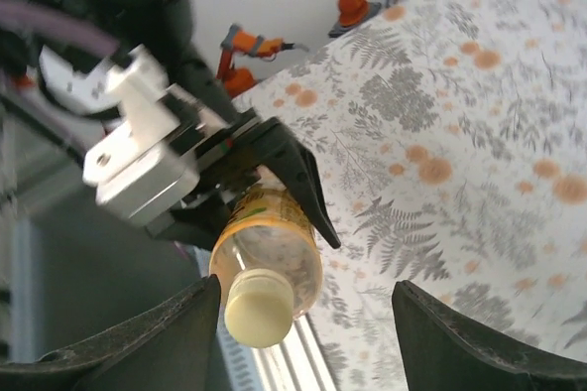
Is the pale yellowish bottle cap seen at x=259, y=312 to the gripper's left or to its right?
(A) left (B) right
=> A
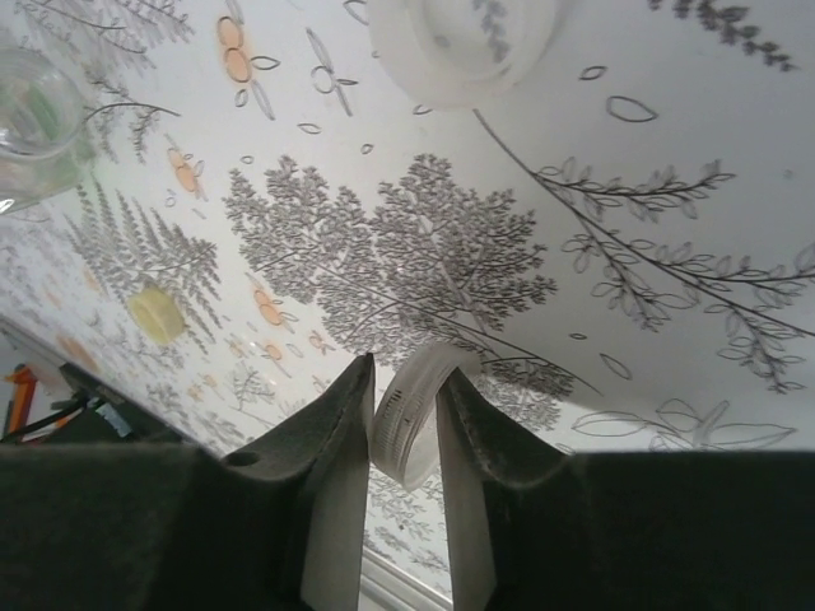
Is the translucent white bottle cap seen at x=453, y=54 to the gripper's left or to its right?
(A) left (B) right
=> B
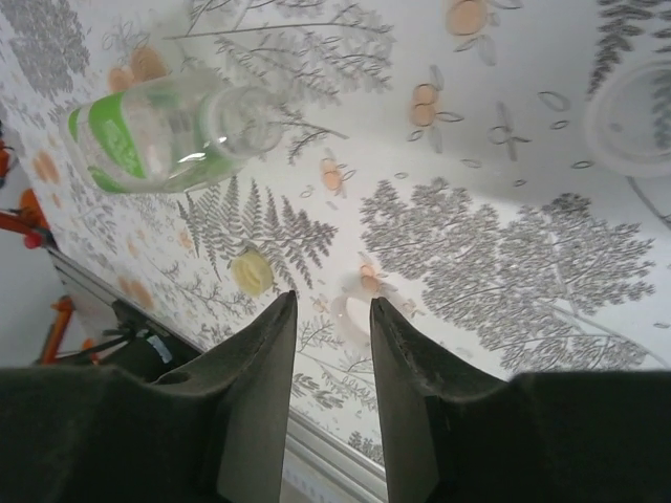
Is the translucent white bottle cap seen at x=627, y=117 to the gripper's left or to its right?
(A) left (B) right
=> B
